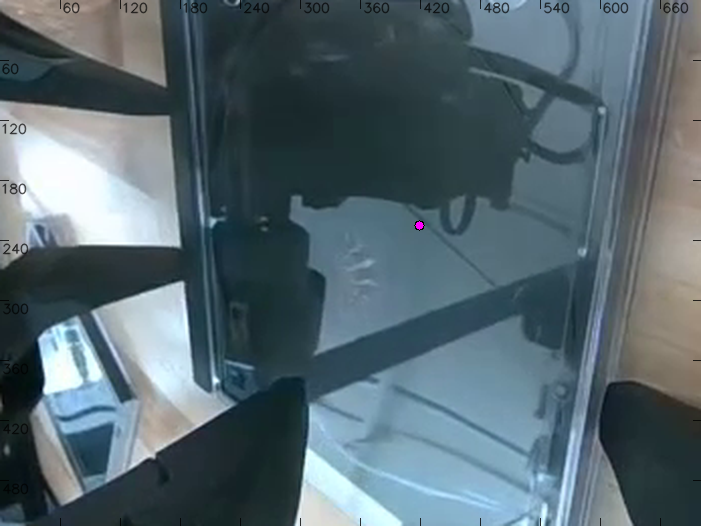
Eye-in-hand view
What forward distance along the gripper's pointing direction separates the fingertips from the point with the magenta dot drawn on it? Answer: 3.7 cm.
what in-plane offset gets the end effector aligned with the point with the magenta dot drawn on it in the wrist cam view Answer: Left by 0.7 cm; up by 2.0 cm.
